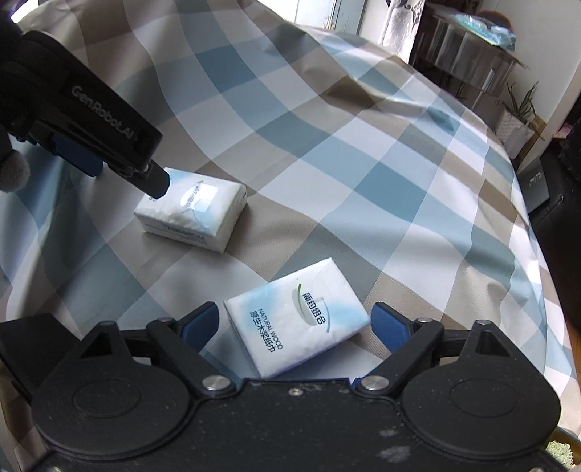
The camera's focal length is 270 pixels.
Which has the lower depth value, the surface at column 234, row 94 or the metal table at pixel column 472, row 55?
the surface at column 234, row 94
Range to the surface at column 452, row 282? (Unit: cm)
19.8 centimetres
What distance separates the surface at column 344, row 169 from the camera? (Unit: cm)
25.5 centimetres
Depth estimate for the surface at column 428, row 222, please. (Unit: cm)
23.1 centimetres
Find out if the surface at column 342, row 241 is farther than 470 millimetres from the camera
no
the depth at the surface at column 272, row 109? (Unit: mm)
288 millimetres
